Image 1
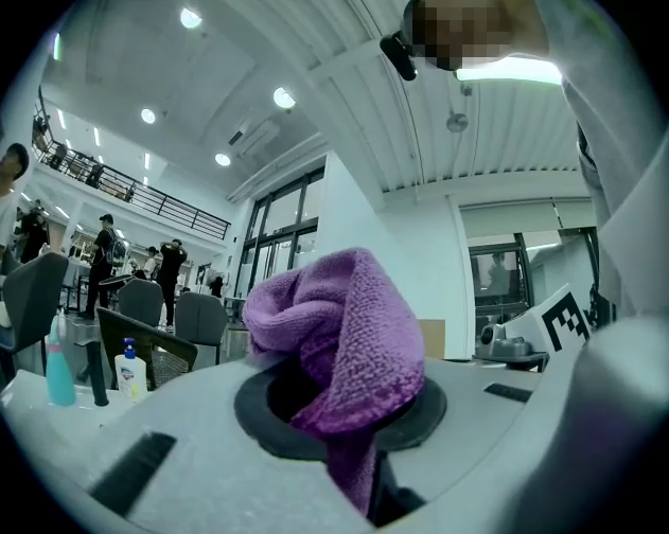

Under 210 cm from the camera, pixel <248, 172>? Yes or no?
no
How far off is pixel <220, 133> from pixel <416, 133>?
about 477 cm
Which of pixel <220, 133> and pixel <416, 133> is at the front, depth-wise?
pixel <416, 133>
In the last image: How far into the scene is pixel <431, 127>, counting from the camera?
about 124 cm
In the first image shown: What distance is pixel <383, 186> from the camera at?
about 235 cm
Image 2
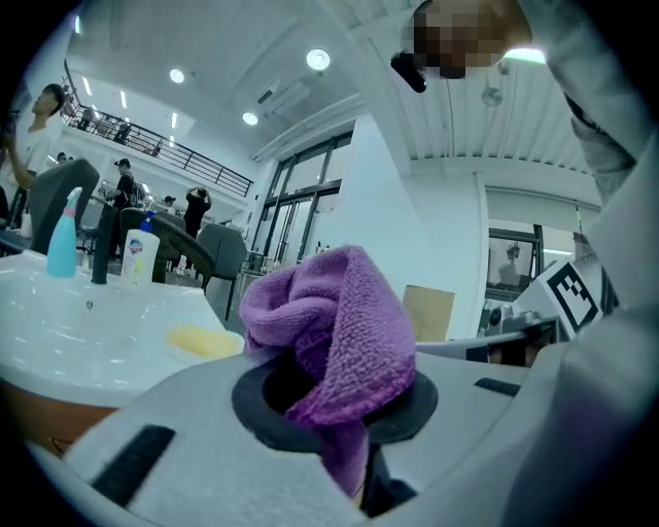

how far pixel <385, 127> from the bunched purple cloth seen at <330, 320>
about 222 cm
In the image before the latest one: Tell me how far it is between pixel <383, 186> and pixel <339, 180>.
about 121 cm
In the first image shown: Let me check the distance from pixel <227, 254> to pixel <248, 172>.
about 291 cm
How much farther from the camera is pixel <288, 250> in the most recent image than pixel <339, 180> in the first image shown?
71 cm
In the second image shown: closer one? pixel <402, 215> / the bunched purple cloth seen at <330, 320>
the bunched purple cloth seen at <330, 320>
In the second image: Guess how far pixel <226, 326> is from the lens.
about 111 cm
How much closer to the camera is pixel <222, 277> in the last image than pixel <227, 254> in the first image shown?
369 cm
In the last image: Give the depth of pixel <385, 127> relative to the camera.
about 144 cm
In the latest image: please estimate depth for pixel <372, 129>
about 277 cm
